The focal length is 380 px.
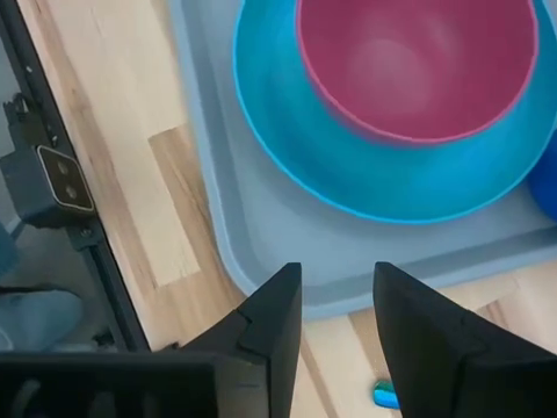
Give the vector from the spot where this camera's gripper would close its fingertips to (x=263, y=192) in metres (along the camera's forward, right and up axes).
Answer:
(0.185, -0.028, 0.032)

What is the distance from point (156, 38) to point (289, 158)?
0.513 ft

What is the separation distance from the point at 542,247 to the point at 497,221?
1.44 inches

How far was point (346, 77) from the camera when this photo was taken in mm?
293

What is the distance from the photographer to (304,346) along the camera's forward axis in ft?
0.911

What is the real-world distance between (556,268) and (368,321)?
0.518 feet

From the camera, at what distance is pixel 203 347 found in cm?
6.1

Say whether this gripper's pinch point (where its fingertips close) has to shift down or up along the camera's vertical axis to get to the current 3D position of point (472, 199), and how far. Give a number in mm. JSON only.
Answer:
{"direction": "up", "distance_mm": 27}

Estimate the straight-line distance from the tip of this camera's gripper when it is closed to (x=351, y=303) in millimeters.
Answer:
164

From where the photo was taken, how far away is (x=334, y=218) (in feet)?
0.950

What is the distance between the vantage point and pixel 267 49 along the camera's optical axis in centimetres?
29.6

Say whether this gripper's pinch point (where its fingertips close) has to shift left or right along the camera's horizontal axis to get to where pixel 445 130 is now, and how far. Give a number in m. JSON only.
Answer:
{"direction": "right", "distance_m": 0.098}

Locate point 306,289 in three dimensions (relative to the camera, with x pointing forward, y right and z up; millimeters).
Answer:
(277, 21, -60)

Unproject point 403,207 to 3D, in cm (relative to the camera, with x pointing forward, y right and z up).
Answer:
(27.2, 9.2, 0.1)

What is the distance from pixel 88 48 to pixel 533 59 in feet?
1.065

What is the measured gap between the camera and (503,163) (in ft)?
0.900

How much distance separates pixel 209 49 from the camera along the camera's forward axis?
31.0cm

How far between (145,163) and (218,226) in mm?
84

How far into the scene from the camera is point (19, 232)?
1.027 m

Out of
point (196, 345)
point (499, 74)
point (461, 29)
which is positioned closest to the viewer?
point (196, 345)

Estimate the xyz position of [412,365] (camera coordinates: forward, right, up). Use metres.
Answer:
(0.076, 0.028, -0.032)

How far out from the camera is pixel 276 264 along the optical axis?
28.4cm

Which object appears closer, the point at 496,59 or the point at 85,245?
the point at 496,59

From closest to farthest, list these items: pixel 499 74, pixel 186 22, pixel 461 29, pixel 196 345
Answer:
pixel 196 345 < pixel 499 74 < pixel 461 29 < pixel 186 22

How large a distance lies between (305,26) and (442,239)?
0.607 feet

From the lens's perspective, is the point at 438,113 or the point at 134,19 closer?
the point at 438,113
